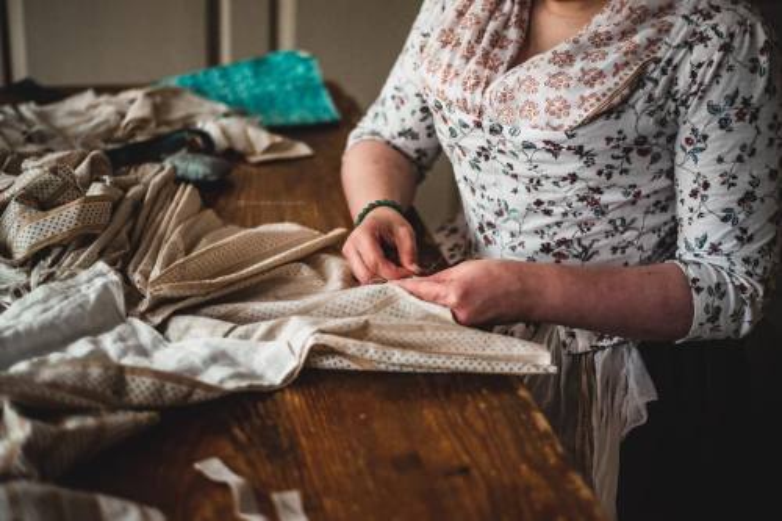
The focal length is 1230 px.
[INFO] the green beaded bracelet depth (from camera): 1.54 m.
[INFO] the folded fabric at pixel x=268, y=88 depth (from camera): 2.12 m.
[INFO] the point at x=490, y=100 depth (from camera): 1.47 m.
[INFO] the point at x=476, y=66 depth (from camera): 1.49 m.
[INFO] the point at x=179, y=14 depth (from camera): 2.76 m.
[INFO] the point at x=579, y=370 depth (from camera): 1.49 m.
